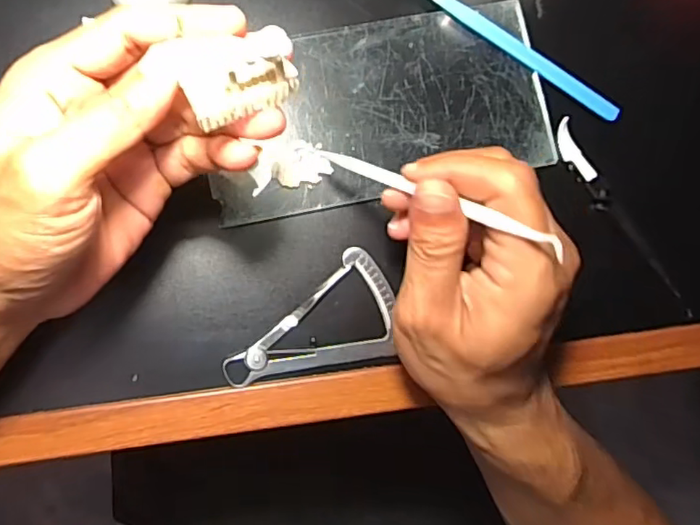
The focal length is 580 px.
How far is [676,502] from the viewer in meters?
1.234

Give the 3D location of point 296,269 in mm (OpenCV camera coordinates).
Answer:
(-32, 3, 325)

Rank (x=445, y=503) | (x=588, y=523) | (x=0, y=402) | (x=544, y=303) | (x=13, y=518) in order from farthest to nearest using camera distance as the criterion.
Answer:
(x=13, y=518) > (x=445, y=503) > (x=588, y=523) > (x=0, y=402) > (x=544, y=303)

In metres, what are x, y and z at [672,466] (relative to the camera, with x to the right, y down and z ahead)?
(0.598, 0.381, 1.239)

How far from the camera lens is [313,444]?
23.47 inches

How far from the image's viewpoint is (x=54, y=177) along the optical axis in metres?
0.175

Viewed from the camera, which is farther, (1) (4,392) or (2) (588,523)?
(2) (588,523)

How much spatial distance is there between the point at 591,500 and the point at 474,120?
0.210 meters

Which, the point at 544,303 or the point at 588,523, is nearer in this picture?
the point at 544,303

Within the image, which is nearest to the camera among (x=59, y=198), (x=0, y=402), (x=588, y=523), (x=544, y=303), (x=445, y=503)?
(x=59, y=198)

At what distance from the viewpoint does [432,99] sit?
0.340 metres

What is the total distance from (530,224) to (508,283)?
25 millimetres

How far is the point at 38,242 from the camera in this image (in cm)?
18.0

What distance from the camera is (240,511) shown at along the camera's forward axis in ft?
1.880

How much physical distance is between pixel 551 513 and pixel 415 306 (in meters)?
0.158

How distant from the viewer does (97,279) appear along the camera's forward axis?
0.231 m

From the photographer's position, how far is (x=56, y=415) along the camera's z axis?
293 mm

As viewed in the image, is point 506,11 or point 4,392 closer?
point 4,392

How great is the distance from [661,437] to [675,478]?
0.248ft

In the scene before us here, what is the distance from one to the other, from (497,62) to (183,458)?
1.530 feet

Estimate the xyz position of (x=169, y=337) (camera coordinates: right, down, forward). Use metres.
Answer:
(-0.100, 0.041, 0.306)

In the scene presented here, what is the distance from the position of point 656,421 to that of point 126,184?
125.3 cm

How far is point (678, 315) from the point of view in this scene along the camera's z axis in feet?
1.198
